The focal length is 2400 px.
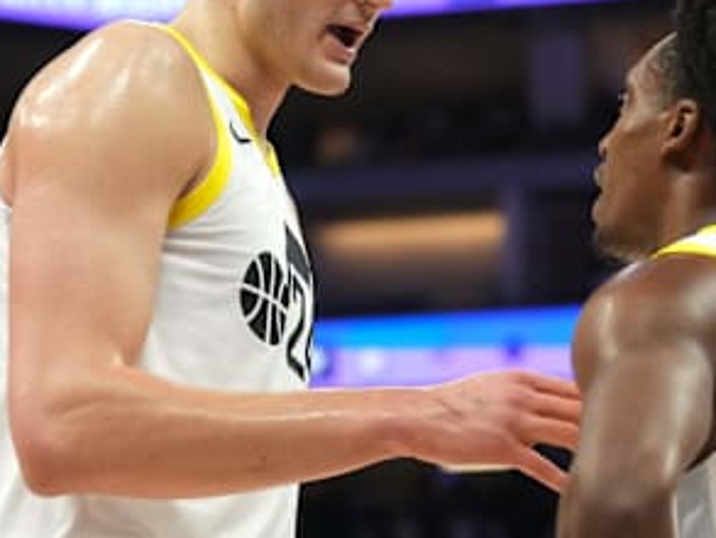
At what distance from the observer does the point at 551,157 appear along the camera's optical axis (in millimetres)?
34859

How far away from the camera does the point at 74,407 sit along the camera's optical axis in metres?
3.47

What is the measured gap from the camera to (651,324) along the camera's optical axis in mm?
3097

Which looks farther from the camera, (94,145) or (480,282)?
(480,282)

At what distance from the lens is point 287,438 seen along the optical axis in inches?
137

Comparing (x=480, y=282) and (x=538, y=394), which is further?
(x=480, y=282)

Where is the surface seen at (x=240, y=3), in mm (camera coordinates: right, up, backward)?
(-198, 449, -4068)

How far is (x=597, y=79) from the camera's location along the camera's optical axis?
36.1 m

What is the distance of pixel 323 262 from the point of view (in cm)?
3775

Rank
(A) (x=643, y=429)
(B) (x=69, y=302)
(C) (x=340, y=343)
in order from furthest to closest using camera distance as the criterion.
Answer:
(C) (x=340, y=343) → (B) (x=69, y=302) → (A) (x=643, y=429)

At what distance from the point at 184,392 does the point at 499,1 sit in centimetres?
3210

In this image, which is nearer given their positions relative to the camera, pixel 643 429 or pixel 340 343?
pixel 643 429

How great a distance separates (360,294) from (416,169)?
7.54ft

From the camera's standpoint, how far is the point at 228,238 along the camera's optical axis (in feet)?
12.4

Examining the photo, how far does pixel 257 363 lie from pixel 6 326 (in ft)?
1.31

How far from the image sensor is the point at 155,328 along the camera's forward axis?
12.2ft

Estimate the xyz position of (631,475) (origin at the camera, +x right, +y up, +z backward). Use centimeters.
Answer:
(34, -25, -296)

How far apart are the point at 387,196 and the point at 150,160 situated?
3229cm

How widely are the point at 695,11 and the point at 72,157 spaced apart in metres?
0.95

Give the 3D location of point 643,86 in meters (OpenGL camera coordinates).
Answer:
(0.42, 0.27, -3.52)

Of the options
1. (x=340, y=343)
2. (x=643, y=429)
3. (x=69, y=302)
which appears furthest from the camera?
(x=340, y=343)

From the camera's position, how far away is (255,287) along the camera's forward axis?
3.82 m

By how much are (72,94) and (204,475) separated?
0.63m
